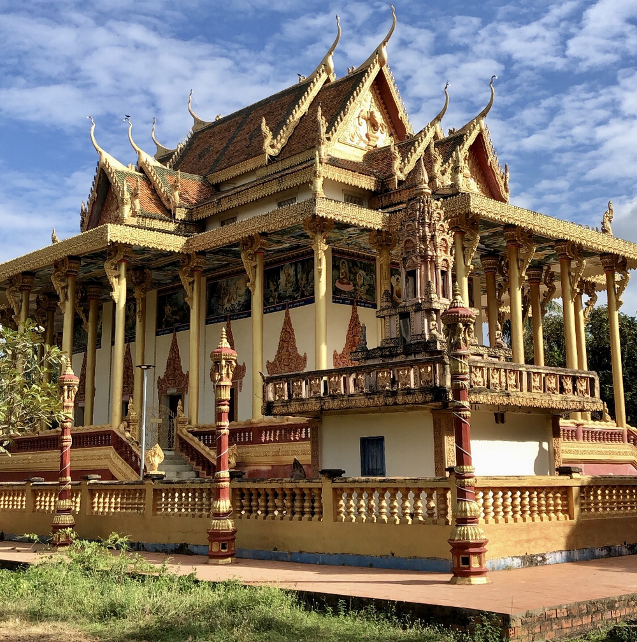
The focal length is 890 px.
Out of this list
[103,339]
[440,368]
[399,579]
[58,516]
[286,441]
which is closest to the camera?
[399,579]

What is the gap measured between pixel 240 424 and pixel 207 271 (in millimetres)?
6411

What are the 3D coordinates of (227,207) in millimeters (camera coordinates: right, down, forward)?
(-2376, -2956, 23094)

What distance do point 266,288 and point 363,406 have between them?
11.1m

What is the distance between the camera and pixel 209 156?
89.2 feet

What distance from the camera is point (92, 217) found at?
25.6 m

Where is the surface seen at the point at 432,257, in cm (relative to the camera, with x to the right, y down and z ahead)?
(171, -96, 1339)

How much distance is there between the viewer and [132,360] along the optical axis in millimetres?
26469

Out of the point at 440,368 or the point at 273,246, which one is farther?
the point at 273,246

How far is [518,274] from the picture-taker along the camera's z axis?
66.7 feet

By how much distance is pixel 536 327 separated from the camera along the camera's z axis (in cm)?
2327

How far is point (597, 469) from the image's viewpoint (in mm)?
19547

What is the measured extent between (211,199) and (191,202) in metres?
0.58

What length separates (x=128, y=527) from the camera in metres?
13.9

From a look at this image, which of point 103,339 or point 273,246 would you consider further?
point 103,339

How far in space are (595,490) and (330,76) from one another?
16696 millimetres

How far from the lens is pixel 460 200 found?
18719 millimetres

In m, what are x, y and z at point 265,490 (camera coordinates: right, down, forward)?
(-0.70, 2.27, 11.88)

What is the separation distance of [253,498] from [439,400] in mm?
2892

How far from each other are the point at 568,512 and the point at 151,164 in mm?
17359

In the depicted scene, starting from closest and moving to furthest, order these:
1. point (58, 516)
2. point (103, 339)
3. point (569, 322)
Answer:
point (58, 516)
point (569, 322)
point (103, 339)

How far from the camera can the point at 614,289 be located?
23094mm
